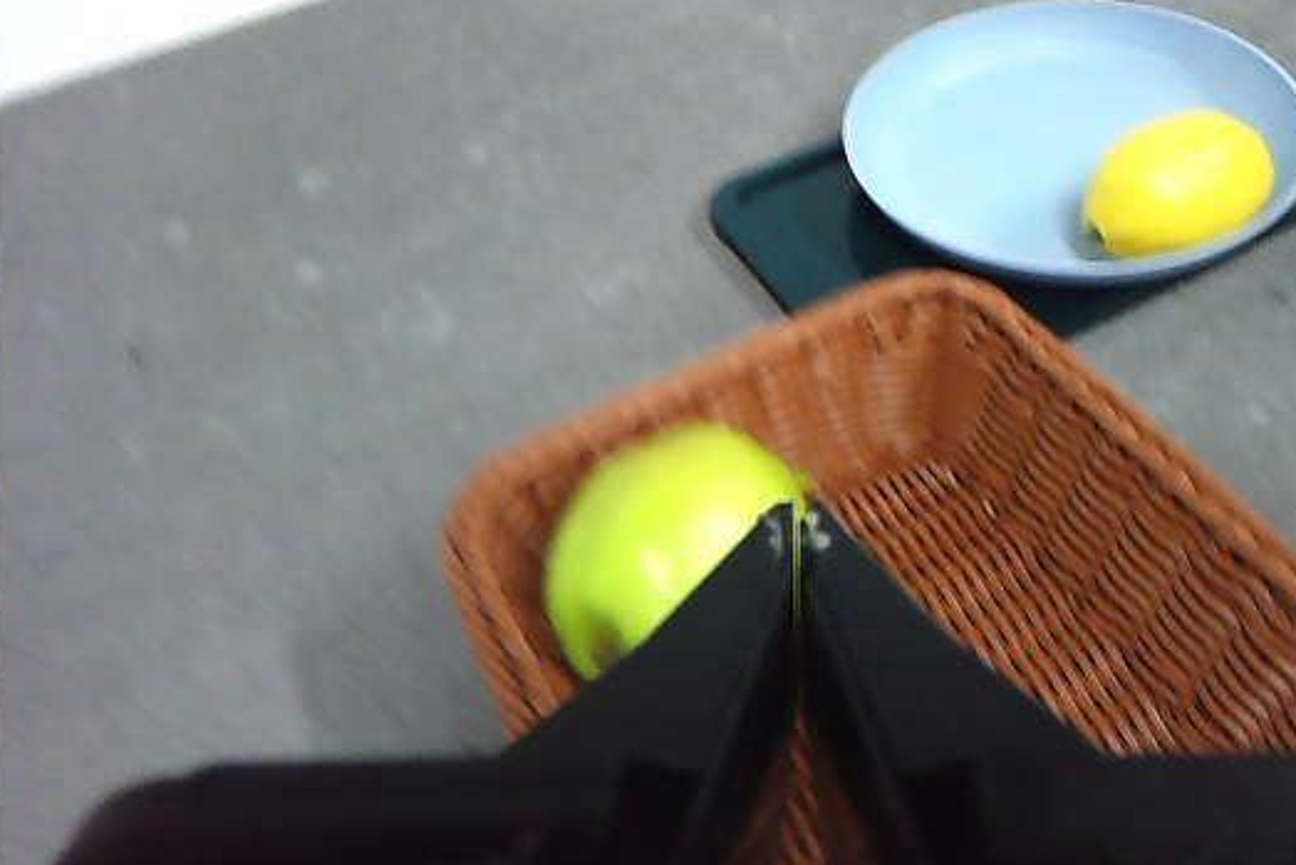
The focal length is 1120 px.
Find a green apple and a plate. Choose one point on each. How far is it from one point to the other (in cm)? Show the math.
Green apple: at (657, 531), depth ≈ 29.7 cm
Plate: at (1002, 127), depth ≈ 54.3 cm
Gap across the image ≈ 20.1 cm
Depth gap = 54.3 - 29.7 = 24.6 cm
Distance = √(gap across the image² + depth gap²) = √(20.1² + 24.6²) = 31.8 cm
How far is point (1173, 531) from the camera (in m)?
0.321
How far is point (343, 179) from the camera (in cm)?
56.9
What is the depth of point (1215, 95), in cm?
53.1
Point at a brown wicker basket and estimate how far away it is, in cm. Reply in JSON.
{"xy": [1101, 563], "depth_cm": 34.3}
